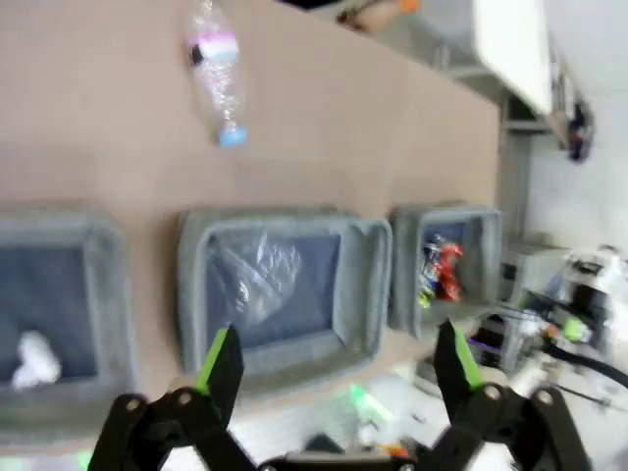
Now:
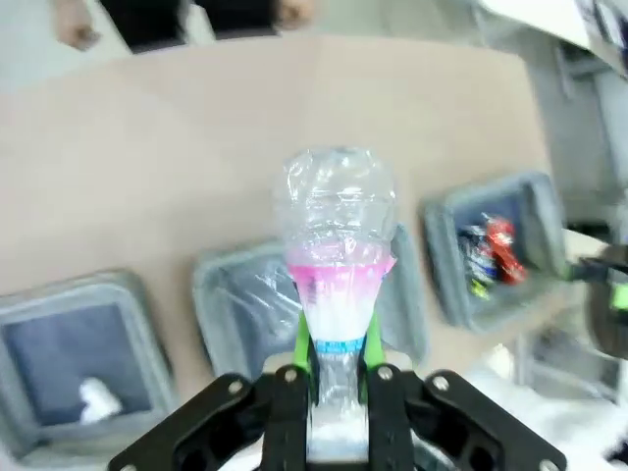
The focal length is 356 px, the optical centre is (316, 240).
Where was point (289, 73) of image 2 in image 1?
[318, 54]
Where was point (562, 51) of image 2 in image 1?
[509, 106]
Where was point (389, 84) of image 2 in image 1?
[393, 95]
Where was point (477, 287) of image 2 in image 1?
[423, 298]
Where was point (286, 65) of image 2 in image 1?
[316, 45]
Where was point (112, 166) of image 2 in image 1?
[118, 87]
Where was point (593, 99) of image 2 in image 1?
[522, 155]
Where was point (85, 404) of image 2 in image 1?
[21, 362]
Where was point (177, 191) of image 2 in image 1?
[180, 136]
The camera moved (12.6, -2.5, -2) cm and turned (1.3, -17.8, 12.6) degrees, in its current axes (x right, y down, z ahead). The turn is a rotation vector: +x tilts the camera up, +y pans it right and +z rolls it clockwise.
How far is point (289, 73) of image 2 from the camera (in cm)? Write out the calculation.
Same point in image 1: (318, 54)
Lens distortion: too large to triangulate
Depth ≈ 47.4 cm
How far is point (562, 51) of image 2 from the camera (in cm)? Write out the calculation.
Same point in image 1: (509, 106)
Lens distortion: too large to triangulate
Depth ≈ 220.5 cm
